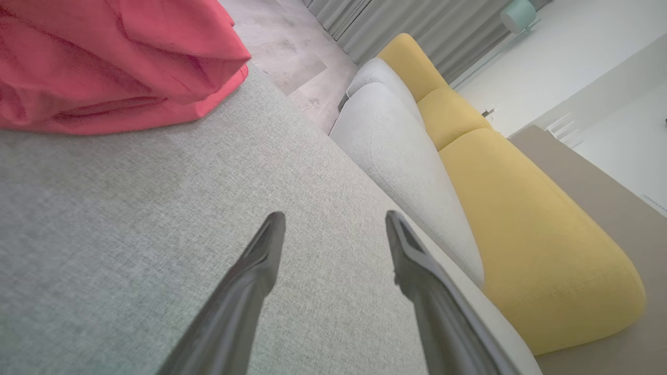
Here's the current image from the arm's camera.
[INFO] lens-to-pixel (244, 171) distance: 7.8 inches.
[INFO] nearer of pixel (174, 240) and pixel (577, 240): Pixel (174, 240).
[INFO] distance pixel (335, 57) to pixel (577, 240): 99.8 inches.
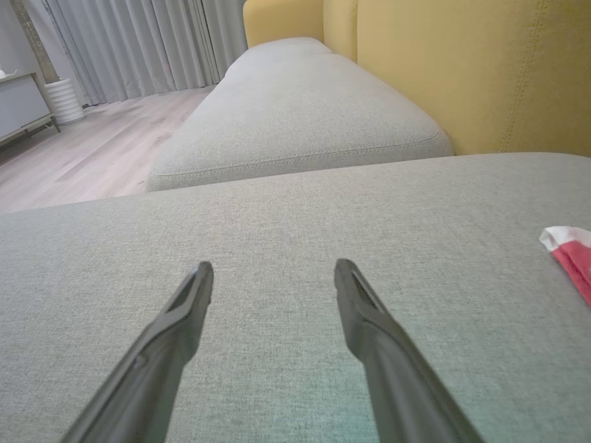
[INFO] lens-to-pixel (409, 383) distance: 2.5 inches.
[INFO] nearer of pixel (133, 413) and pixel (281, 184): Pixel (133, 413).
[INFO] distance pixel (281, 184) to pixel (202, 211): 3.6 inches.
